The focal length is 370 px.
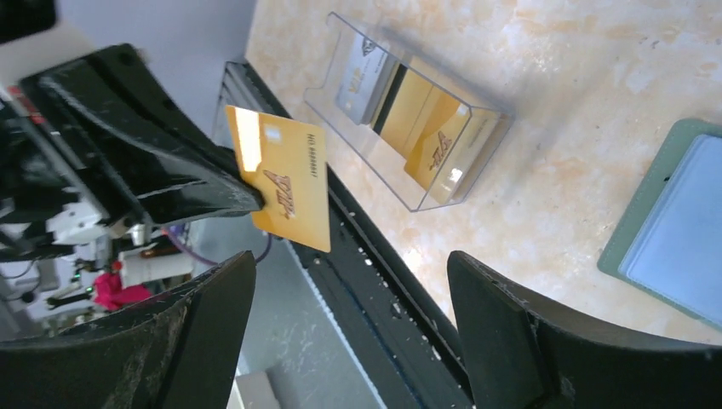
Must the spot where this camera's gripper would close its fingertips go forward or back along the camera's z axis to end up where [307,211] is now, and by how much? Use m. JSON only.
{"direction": "forward", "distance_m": 0.051}

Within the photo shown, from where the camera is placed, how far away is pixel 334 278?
48.7cm

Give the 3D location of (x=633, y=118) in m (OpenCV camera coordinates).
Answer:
(0.172, -0.056, 0.230)

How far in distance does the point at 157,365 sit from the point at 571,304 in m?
0.28

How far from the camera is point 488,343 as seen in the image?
0.10 m

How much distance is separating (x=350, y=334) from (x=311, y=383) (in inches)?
5.91

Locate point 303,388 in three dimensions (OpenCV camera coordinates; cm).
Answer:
(-9.1, 28.7, 57.8)

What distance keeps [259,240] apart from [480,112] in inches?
18.84

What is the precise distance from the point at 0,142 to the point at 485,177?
0.33 m

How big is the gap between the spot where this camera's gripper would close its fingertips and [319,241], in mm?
67

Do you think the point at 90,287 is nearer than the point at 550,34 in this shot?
No

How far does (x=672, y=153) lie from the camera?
212 mm

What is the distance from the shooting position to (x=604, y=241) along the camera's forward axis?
24.9cm

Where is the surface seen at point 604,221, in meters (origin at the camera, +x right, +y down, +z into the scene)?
(0.165, 0.010, 0.248)

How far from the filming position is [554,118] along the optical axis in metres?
0.27

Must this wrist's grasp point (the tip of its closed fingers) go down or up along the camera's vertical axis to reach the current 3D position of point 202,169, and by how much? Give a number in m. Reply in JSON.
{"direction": "up", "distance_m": 0.041}

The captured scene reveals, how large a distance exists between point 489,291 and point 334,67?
0.41m

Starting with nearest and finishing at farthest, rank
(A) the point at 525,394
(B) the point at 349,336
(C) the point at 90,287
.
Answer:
(A) the point at 525,394
(B) the point at 349,336
(C) the point at 90,287

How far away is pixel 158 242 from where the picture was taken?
0.96 m

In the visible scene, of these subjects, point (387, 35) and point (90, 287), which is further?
point (90, 287)

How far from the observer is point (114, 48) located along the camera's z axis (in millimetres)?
204

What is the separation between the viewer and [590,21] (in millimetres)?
243

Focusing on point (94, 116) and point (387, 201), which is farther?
point (387, 201)

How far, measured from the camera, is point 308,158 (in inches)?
6.96

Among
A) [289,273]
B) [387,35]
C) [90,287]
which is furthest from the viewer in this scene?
[90,287]

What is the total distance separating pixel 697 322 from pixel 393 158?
27.1 centimetres

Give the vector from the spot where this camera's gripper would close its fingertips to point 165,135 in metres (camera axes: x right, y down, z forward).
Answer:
(-0.105, -0.060, 0.054)
